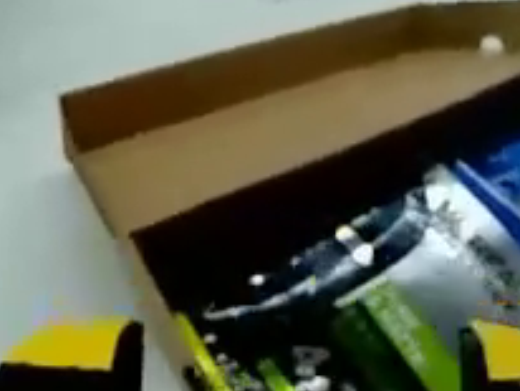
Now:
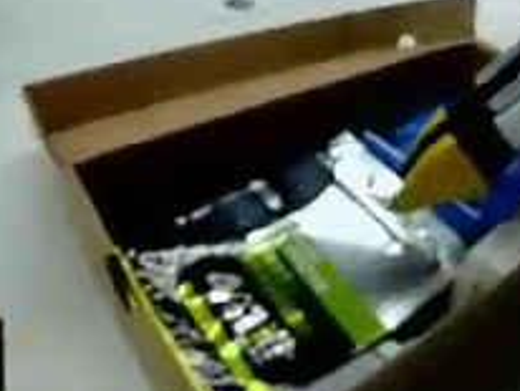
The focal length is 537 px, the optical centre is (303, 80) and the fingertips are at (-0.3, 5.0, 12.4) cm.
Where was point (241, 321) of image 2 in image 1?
out of view
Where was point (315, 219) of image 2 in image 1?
[409, 276]
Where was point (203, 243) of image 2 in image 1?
[284, 308]
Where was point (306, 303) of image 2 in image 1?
[401, 378]
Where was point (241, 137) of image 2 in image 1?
[325, 182]
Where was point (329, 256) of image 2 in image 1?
[426, 319]
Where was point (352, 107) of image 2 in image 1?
[446, 133]
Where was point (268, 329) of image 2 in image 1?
out of view
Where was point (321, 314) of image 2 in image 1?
[417, 389]
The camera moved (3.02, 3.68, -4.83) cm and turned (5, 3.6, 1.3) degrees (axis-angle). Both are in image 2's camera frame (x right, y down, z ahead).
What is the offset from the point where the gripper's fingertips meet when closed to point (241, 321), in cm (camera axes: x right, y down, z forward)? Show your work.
In image 1: out of view, so can't triangulate
Depth: about 22.7 cm
Right of the camera: about -2.8 cm
Down from the camera: about 11.0 cm
From the fingertips = (right, down, depth) - fingertips = (-2.8, 11.0, 22.7) - (-0.3, 5.0, 12.4) = (-2.5, 6.0, 10.3) cm
Is that point where the fingertips would close? no
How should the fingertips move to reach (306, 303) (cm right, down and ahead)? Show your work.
In image 1: (401, 378)
Lens distortion: too large to triangulate
Depth: about 23.6 cm
Right of the camera: about 0.2 cm
Down from the camera: about 10.5 cm
From the fingertips = (right, down, depth) - fingertips = (0.2, 10.5, 23.6) - (-0.3, 5.0, 12.4) = (0.5, 5.5, 11.2) cm
Is that point where the fingertips would close? no
